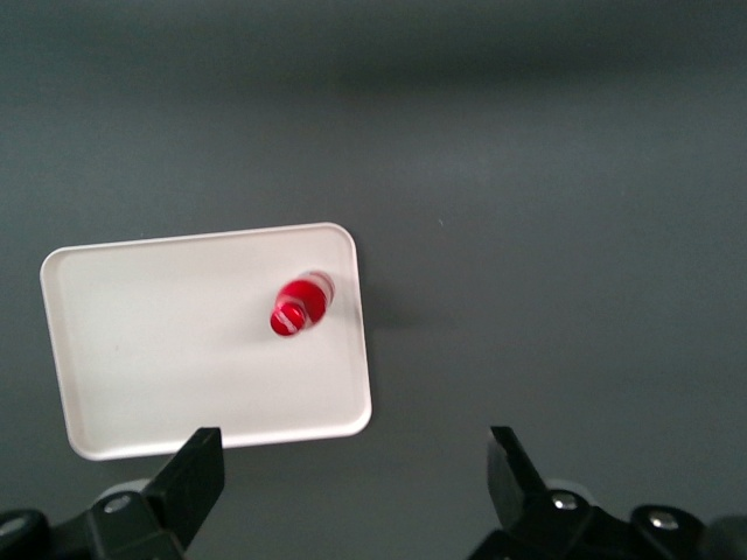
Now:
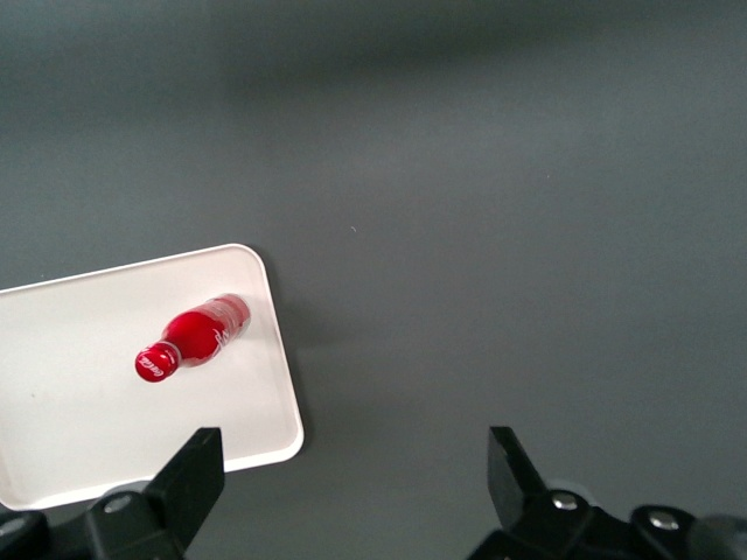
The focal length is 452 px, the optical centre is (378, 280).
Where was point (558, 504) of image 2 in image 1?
on the gripper
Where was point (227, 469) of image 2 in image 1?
[293, 438]
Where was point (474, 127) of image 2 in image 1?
[562, 141]
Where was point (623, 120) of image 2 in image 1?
[695, 150]
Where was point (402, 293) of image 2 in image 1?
[478, 287]
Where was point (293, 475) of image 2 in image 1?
[355, 450]
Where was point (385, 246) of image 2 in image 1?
[468, 241]
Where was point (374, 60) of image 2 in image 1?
[479, 68]
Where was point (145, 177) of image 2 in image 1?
[253, 152]
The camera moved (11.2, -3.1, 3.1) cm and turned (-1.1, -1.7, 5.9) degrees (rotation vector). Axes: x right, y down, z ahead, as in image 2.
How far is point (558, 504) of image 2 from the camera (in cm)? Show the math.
In image 1: it moves with the camera, so can't triangulate
Estimated depth ~ 9.2 cm
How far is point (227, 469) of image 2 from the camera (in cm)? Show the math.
In image 1: (293, 438)
Lens distortion: small
Without the rotation = (293, 438) rotated by (1.1, 1.7, -5.9) degrees = (323, 435)
Disparity in x = 323 - 227 = 96 px
Pixels from centre = 323 - 378 = -55 px
Depth = (focal length * move right - pixels from centre * move ahead) / disparity = (452 * 11.2 - (-55) * 3.1) / 96 = (5062.4 - (-170.5)) / 96 = 5232.9 / 96 = 54.5 cm
